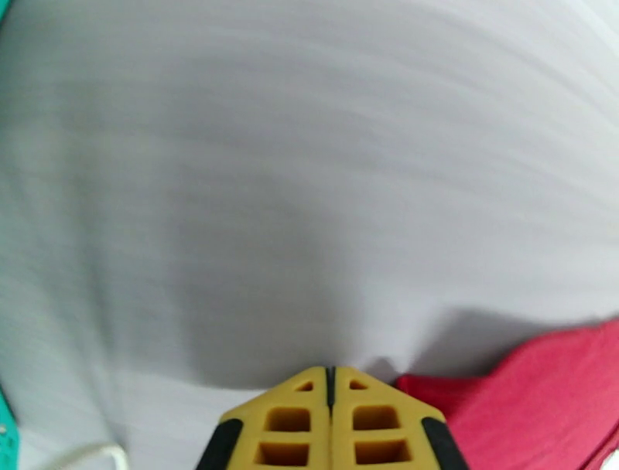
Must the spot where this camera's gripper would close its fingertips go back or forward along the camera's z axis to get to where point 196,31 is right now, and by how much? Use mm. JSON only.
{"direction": "back", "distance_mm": 21}

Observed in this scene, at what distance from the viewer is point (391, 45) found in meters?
0.079

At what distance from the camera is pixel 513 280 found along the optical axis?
10.1 cm

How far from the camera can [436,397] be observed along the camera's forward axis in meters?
0.098

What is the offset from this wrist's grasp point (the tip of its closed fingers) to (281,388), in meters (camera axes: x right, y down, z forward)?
(-0.012, -0.009, -0.015)

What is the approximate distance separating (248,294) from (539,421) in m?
0.185

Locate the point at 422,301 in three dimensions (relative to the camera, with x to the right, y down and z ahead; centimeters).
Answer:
(3.2, 2.1, 9.5)

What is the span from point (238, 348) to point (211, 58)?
80 mm

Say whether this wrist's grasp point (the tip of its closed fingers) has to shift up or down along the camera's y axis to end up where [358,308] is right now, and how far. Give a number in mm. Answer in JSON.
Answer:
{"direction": "up", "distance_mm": 26}

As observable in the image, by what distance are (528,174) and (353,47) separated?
7.3 centimetres

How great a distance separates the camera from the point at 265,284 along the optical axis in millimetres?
85

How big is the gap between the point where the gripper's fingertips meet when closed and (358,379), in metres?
0.016

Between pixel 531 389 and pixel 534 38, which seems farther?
pixel 531 389

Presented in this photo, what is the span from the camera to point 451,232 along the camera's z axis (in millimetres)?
92

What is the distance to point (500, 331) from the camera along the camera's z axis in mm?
105

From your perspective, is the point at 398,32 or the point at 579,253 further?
the point at 579,253

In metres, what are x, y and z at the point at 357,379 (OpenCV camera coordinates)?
(0.011, 0.039, 0.080)

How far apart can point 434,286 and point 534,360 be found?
76mm

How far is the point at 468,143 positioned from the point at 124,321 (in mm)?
116

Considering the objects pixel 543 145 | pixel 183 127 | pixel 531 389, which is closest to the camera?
pixel 183 127

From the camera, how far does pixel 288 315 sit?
0.288 ft

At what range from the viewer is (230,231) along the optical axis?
0.266 ft

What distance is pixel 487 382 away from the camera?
105mm

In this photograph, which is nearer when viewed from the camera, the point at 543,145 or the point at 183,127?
the point at 183,127

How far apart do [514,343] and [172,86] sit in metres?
0.150

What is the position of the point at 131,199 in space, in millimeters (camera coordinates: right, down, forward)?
(-49, -8, 74)

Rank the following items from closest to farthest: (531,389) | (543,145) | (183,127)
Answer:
(183,127) < (543,145) < (531,389)
